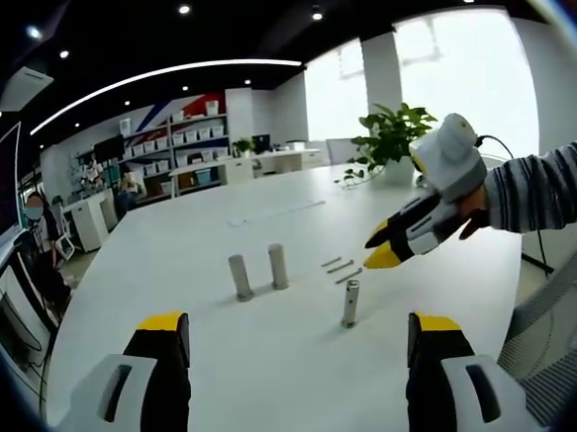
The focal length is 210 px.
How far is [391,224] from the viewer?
24.2cm

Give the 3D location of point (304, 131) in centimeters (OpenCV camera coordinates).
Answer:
(34.2, -185.9, 436.0)

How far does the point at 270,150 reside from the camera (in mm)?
3547

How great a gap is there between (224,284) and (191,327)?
0.318 ft

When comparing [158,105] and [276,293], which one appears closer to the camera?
[276,293]

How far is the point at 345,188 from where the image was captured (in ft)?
2.613

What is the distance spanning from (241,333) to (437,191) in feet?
0.941

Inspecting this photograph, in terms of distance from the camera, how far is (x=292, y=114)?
4.567 metres

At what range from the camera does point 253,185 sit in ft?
3.254

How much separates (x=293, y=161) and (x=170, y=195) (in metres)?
2.928

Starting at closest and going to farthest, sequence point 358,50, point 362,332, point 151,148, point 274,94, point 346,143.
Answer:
point 362,332 < point 346,143 < point 358,50 < point 151,148 < point 274,94

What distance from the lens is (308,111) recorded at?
13.343 ft

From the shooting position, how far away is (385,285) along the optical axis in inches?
10.50

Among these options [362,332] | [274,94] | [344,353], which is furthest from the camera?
[274,94]

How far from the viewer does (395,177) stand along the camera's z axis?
2.635 feet

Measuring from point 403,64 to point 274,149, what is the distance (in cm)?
253.8

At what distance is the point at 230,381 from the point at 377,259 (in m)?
0.213

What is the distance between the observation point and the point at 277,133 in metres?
5.368

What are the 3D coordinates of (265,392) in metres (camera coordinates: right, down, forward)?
(-0.022, 0.161, 0.140)

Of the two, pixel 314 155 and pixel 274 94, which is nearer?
pixel 314 155

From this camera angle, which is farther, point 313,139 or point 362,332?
point 313,139

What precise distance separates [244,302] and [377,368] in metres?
0.187

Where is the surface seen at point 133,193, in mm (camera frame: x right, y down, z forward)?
(-2916, -458, 3130)
